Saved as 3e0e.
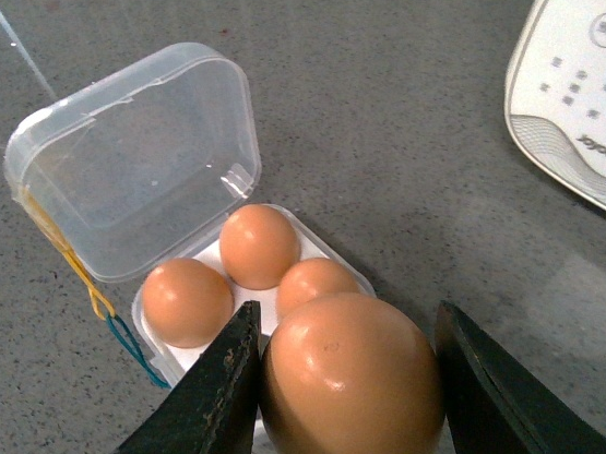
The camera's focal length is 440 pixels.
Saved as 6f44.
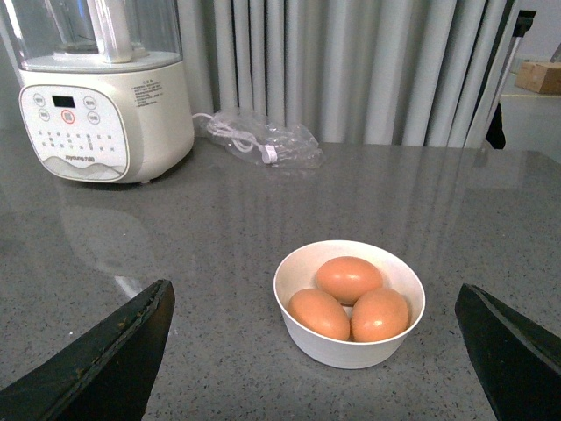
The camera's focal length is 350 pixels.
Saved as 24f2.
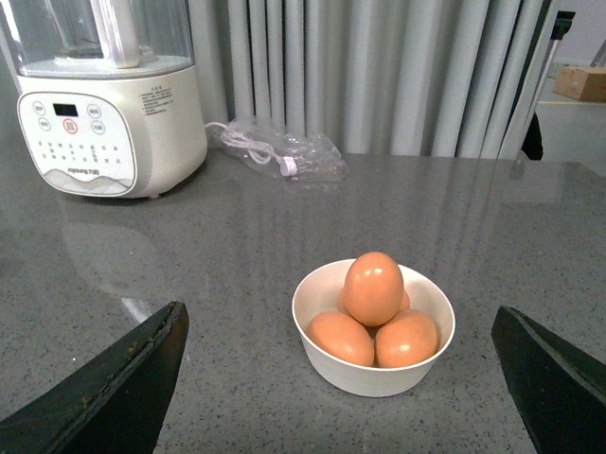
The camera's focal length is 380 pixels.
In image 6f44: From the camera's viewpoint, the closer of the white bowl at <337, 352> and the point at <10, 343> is the white bowl at <337, 352>.
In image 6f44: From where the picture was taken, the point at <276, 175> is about 574 mm away.
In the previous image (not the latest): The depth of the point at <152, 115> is 481 mm.
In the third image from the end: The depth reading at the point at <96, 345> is 243 mm.
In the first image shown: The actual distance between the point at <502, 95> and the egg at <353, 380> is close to 330 mm.
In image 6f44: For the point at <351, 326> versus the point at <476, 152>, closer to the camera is the point at <351, 326>.
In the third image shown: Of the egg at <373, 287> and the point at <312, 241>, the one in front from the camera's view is the egg at <373, 287>.
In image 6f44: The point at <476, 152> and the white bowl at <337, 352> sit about 588 mm from each other.
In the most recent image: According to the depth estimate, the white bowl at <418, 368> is 239 mm from the camera.
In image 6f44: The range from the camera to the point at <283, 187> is 538 mm.
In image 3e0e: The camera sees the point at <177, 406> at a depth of 67 mm.
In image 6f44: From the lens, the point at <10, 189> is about 529 mm away.
